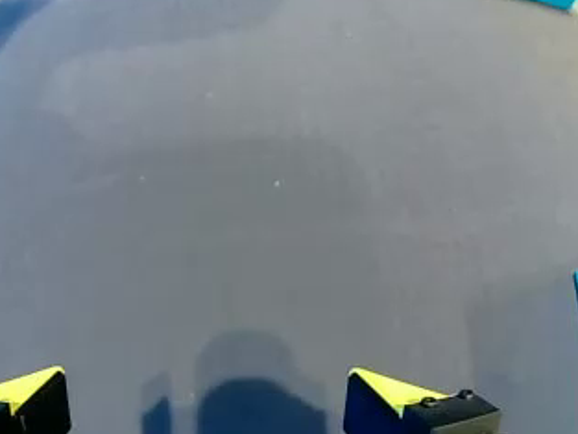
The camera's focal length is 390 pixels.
Please report the distance between the lens and the surface at (401, 270).
Answer: 11.5 in.
How much distance separates the camera from the surface at (338, 215)?
Answer: 11.9 in.
How far off is the surface at (338, 289) from whoever took this picture?
Answer: 11.1 in.
Which is the closer of the two, the surface at (274, 146) or the surface at (108, 309)?
Answer: The surface at (108, 309).
Which is at a greater distance from the camera, the surface at (82, 324) or the surface at (0, 0)?
Answer: The surface at (0, 0).
Tell me the distance between the surface at (274, 146) and the surface at (108, 309).
Answer: 7.3 in.
Estimate the real-world distance between the surface at (338, 215) and the surface at (0, 0).
Answer: 21.9 in.
